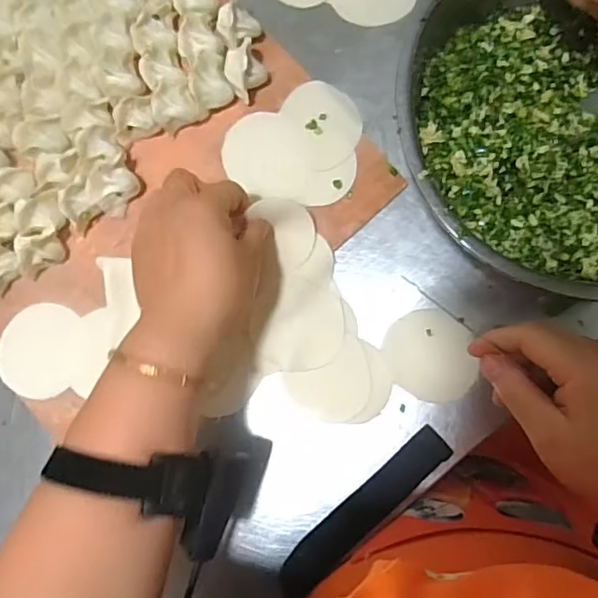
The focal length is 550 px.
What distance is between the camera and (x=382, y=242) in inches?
18.17

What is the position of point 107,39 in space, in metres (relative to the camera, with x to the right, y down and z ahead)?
(-0.151, -0.209, 0.471)

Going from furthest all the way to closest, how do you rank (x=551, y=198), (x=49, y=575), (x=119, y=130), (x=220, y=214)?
(x=119, y=130)
(x=551, y=198)
(x=220, y=214)
(x=49, y=575)

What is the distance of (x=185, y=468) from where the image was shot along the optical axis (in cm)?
33.2

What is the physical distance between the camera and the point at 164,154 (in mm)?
484

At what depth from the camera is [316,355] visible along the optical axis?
45.3 centimetres

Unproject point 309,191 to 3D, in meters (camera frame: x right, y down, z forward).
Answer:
(0.011, -0.091, 0.470)

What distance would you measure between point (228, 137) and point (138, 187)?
84mm

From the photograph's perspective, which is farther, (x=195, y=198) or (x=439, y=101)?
(x=439, y=101)

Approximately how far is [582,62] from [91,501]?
1.579ft

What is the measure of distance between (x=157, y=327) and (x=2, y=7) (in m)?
0.33

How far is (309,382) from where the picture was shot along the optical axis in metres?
0.45

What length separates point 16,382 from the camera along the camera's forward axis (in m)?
0.48

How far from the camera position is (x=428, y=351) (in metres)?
0.45

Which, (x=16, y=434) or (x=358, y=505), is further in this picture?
(x=16, y=434)

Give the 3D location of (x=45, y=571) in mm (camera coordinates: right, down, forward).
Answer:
(-127, 139, 294)

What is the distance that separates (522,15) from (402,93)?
0.16m

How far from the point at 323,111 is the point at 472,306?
0.687 ft

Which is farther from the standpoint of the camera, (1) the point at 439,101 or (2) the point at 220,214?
(1) the point at 439,101

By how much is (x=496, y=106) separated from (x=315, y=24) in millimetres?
225

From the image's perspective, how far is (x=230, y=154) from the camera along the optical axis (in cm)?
47.6

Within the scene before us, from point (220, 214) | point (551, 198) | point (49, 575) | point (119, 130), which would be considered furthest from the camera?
point (119, 130)

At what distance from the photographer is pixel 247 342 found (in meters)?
0.45
